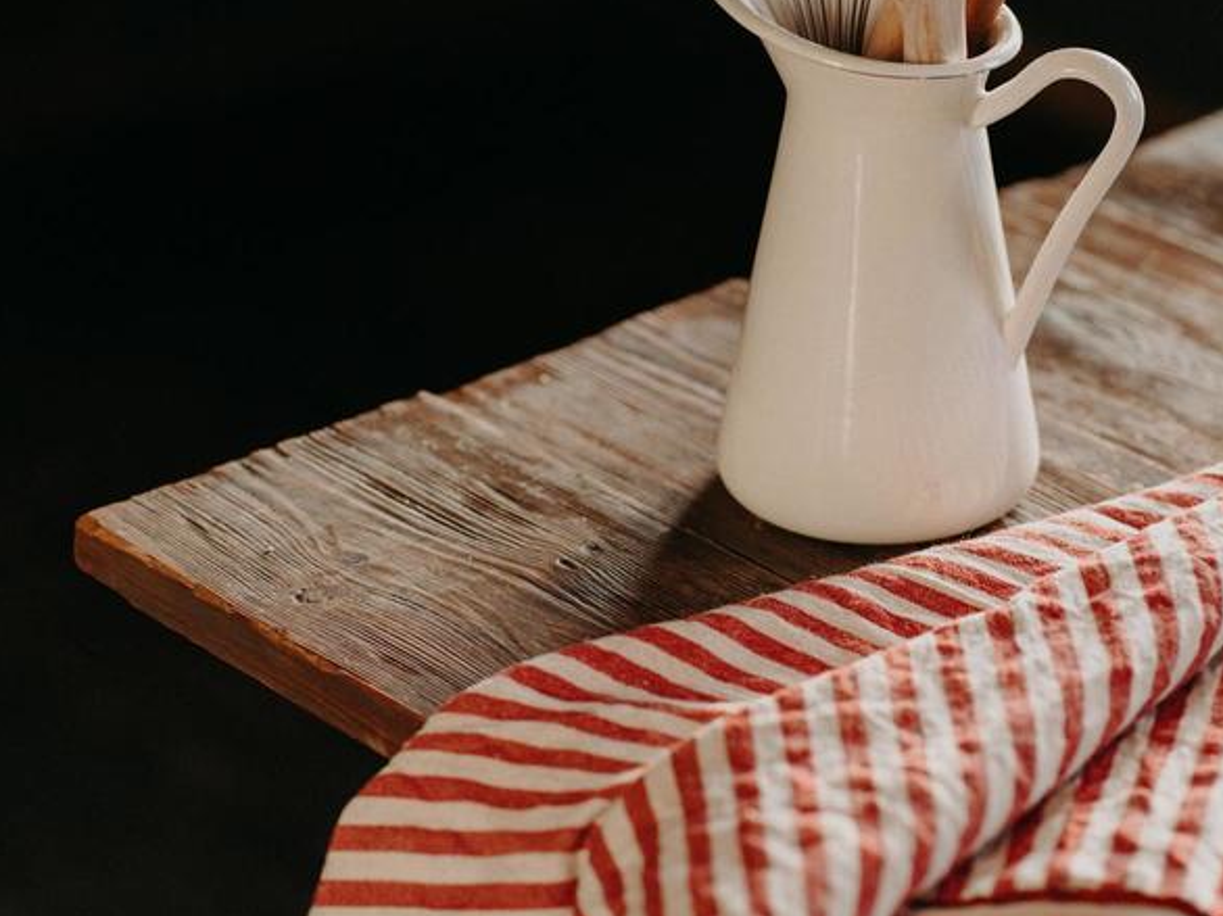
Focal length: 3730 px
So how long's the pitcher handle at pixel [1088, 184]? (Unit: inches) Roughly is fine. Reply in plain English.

A ruler laid along the pitcher handle at pixel [1088, 184] would read about 5 inches.

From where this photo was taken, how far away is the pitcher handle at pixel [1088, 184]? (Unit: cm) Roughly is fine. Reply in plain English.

The estimated depth of the pitcher handle at pixel [1088, 184] from the camera is 139 centimetres.

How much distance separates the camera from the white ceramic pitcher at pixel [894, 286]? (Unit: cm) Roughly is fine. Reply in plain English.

The range from the camera to the white ceramic pitcher at pixel [894, 286] is 137 centimetres.

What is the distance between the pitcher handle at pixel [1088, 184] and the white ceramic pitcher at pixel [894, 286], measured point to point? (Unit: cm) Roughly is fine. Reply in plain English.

The actual distance between the pitcher handle at pixel [1088, 184] and the white ceramic pitcher at pixel [894, 286] is close to 8 centimetres.

